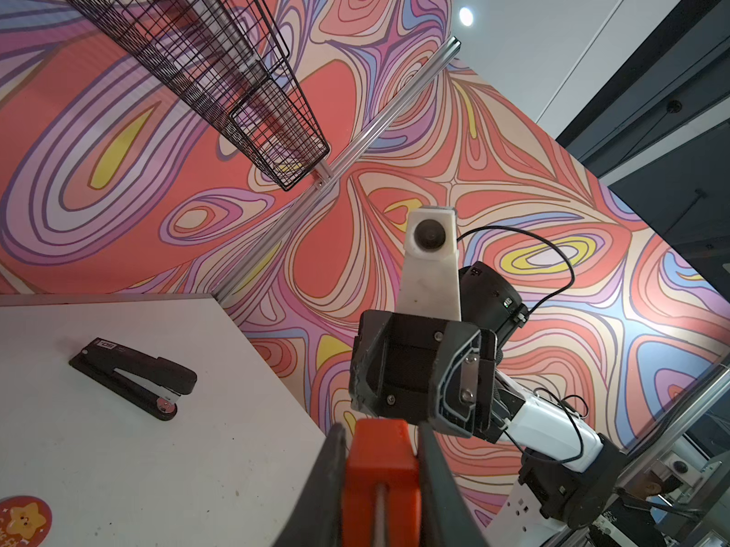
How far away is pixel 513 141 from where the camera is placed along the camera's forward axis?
0.811 meters

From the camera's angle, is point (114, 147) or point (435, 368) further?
point (114, 147)

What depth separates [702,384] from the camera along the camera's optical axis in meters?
0.701

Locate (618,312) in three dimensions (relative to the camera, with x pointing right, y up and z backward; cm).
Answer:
(63.9, -9.3, -74.8)

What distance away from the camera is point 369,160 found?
87.8cm

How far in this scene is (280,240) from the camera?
89.8 centimetres

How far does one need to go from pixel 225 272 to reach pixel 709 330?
1.245m

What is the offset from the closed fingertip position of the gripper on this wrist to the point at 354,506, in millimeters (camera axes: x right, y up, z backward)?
(-5, -3, 20)

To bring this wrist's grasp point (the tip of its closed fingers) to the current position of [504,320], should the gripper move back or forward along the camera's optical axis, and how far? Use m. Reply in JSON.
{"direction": "forward", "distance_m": 0.191}

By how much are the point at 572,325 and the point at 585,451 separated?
46.3cm

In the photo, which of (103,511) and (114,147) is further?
(114,147)

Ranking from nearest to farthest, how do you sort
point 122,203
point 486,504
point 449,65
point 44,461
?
point 44,461, point 122,203, point 486,504, point 449,65

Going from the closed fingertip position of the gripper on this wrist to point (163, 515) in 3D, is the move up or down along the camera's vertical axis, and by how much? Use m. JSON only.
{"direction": "down", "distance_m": 0.229}

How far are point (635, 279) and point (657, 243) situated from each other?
0.100 metres

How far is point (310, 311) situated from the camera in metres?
0.878

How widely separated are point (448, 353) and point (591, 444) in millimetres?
359

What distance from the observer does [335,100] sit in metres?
0.697

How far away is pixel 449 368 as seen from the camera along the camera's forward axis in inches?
6.53

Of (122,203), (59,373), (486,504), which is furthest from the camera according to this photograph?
(486,504)

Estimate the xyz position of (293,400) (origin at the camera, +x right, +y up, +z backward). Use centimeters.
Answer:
(-18.0, -30.1, -78.9)

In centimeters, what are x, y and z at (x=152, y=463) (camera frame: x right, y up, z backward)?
(-28.4, -23.8, -42.4)

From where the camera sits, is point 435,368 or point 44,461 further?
point 44,461

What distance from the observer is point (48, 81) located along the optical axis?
339mm

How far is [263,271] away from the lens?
0.908 meters

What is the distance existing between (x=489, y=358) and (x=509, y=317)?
96 mm

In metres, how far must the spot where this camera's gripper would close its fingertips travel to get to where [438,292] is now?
0.145

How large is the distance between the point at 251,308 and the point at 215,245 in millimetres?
223
